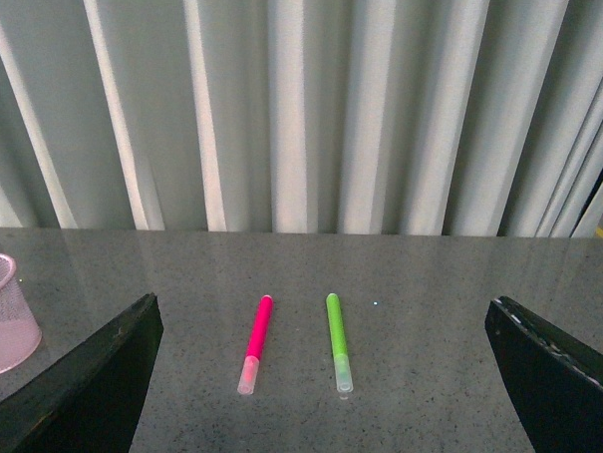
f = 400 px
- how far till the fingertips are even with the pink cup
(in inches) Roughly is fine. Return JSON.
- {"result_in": 8}
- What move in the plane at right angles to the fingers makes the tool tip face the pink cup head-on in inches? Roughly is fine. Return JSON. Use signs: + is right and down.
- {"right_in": -11, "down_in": 9}
